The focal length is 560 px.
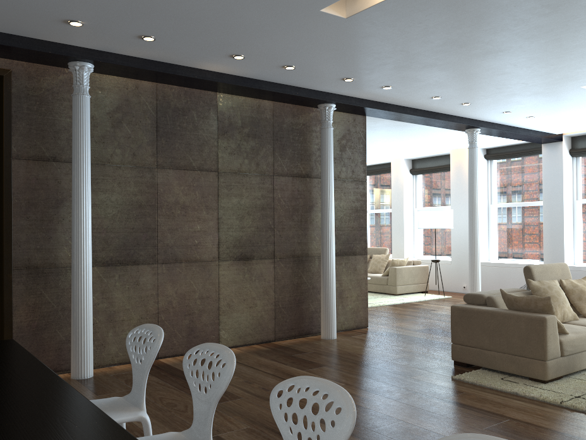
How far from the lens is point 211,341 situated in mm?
6244

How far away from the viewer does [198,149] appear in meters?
6.21

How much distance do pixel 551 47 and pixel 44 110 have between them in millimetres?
4739

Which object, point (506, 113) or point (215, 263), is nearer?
point (215, 263)

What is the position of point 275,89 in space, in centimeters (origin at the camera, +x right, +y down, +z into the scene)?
(-19, -146, 630)

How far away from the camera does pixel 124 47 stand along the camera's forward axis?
5100 millimetres

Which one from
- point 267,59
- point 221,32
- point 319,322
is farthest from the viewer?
point 319,322

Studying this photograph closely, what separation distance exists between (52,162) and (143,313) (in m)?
1.73

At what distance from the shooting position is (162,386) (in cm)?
484

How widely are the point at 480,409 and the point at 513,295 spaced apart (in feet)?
4.34

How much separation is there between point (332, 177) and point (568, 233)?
543cm

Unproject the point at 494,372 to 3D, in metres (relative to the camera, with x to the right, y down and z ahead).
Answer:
(1.85, 1.40, 5.11)

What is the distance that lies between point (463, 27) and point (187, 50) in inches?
96.1

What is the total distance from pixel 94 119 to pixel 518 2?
12.9ft

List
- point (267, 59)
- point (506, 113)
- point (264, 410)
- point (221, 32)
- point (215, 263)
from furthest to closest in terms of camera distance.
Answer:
point (506, 113) > point (215, 263) > point (267, 59) > point (221, 32) > point (264, 410)

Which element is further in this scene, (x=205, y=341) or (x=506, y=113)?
(x=506, y=113)

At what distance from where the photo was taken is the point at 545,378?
468 centimetres

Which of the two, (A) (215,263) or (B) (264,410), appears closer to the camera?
(B) (264,410)

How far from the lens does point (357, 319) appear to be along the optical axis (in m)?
7.52

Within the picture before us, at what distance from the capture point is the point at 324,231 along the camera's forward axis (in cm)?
690

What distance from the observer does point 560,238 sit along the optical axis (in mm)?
9931

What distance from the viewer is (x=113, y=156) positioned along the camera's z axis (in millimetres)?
5657

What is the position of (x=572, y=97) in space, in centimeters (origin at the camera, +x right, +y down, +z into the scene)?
(356, -155, 707)
